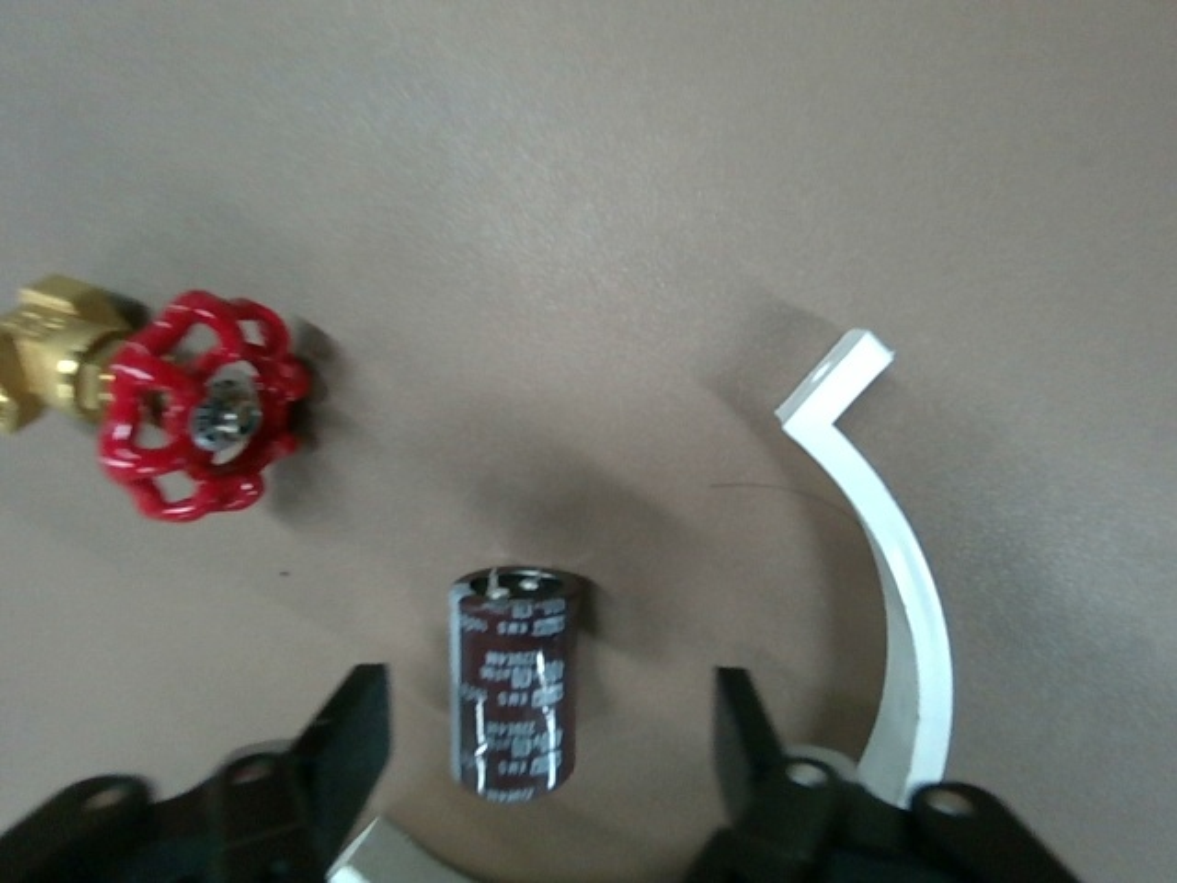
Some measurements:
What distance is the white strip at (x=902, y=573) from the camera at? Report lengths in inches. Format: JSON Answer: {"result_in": 5.8}
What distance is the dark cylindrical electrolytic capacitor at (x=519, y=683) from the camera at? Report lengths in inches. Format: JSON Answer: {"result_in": 6.2}
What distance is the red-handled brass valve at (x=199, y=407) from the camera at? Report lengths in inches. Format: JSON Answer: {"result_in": 5.6}
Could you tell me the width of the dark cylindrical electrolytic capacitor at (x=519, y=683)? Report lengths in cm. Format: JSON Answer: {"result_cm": 2.8}
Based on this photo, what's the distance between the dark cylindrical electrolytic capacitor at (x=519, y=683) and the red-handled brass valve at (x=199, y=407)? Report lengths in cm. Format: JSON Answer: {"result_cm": 8.8}
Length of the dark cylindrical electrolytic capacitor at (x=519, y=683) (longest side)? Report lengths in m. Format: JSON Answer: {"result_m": 0.052}
